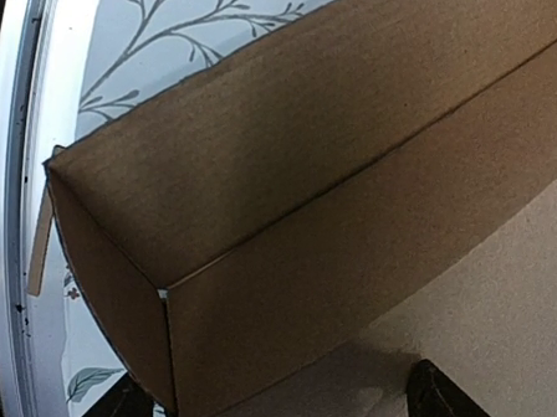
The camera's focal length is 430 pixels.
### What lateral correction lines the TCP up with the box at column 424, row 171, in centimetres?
Should be 4.3 centimetres right.

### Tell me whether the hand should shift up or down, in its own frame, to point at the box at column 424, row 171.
Move up.

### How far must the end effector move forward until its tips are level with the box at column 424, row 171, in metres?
Roughly 0.047 metres ahead of the tips.

